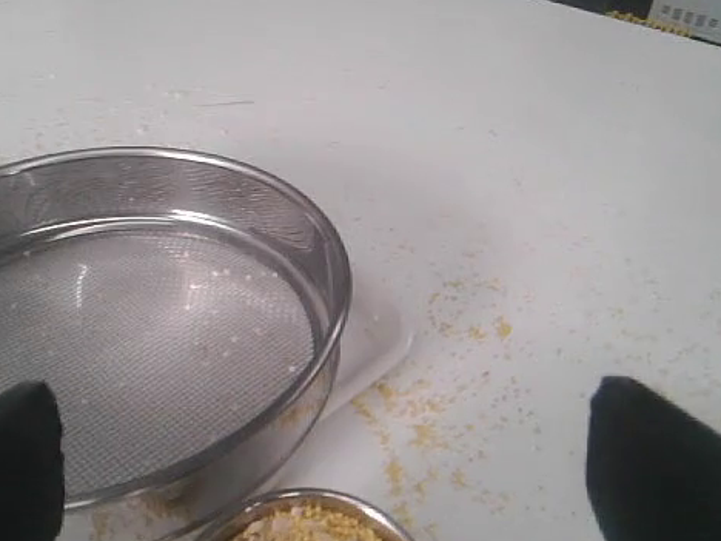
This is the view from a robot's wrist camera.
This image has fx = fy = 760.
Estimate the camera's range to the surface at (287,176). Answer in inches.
Maybe 18.0in.
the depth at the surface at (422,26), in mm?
645mm or so.
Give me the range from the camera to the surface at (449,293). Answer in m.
Somewhere near 0.389m.
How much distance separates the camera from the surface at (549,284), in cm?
About 40.1cm.
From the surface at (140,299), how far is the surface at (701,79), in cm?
Roughly 46.9cm in a straight line.
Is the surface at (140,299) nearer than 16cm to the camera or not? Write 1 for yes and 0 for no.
0
